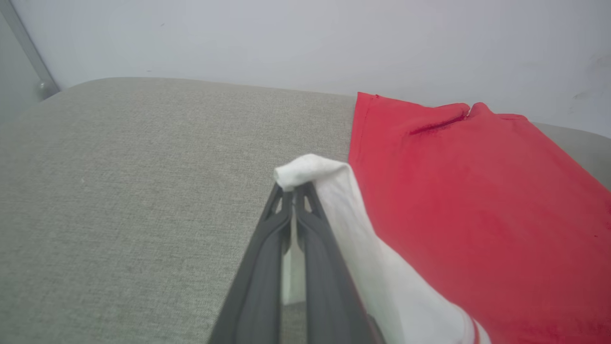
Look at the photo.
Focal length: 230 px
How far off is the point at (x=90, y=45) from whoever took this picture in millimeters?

approx. 521 millimetres

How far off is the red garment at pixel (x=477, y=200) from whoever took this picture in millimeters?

approx. 232 millimetres

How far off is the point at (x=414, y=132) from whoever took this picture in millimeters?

approx. 305 millimetres

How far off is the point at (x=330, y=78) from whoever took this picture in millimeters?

approx. 566 millimetres

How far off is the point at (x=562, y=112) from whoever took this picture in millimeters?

approx. 616 millimetres

